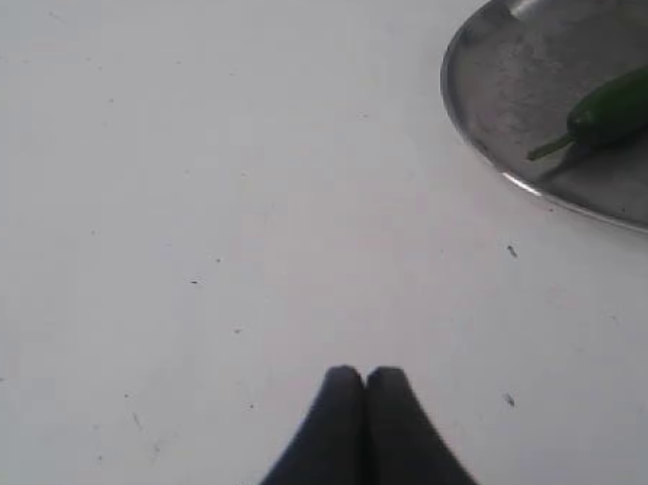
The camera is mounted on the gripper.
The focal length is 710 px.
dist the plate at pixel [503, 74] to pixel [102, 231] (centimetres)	23.1
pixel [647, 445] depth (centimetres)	23.4
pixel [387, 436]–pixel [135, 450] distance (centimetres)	18.7
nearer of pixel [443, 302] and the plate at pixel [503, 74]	pixel [443, 302]
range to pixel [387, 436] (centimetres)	9.2
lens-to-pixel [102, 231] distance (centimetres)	34.8
